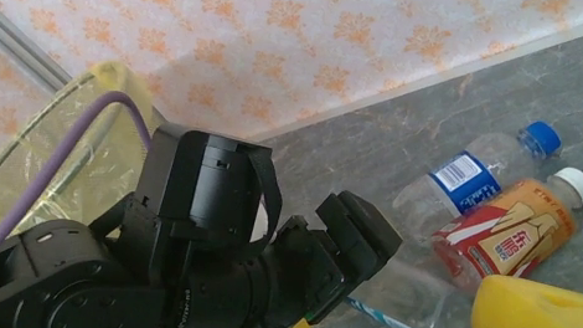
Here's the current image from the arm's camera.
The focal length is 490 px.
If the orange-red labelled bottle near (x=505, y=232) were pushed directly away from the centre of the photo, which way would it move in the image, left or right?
right
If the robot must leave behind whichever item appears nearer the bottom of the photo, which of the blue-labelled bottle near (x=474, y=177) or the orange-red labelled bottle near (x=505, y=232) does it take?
the blue-labelled bottle
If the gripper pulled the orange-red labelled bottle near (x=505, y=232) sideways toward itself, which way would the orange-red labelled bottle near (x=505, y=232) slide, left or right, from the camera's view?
left
